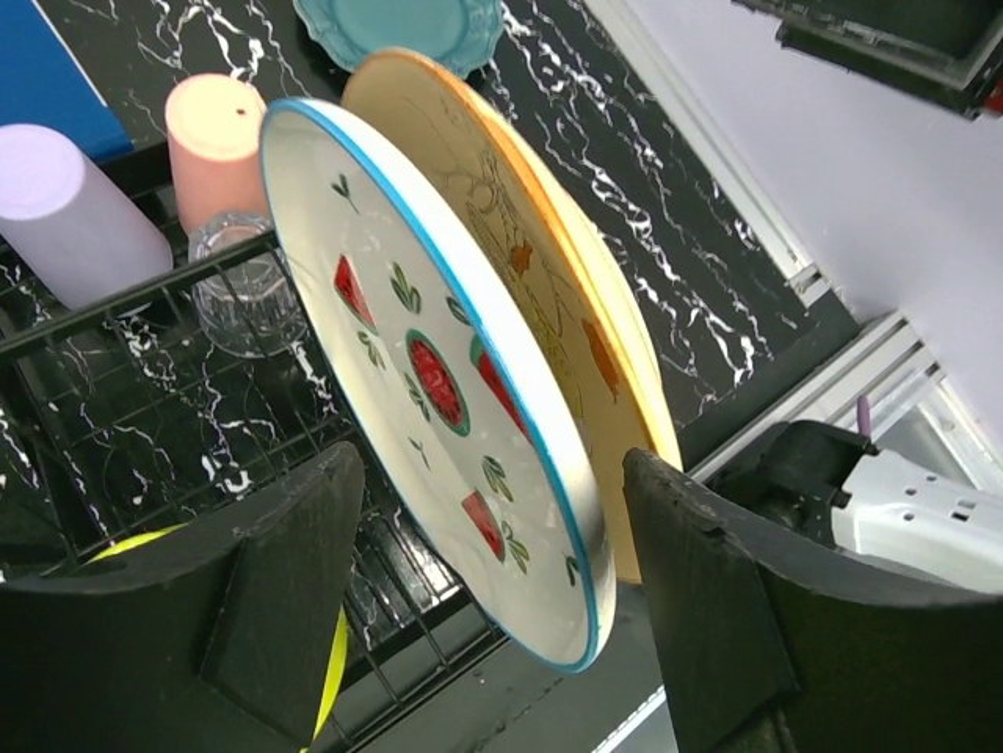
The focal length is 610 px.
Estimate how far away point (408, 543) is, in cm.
48.9
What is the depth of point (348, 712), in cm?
43.8
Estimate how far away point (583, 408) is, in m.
0.157
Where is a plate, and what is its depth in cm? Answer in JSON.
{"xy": [441, 367], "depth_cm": 20.1}
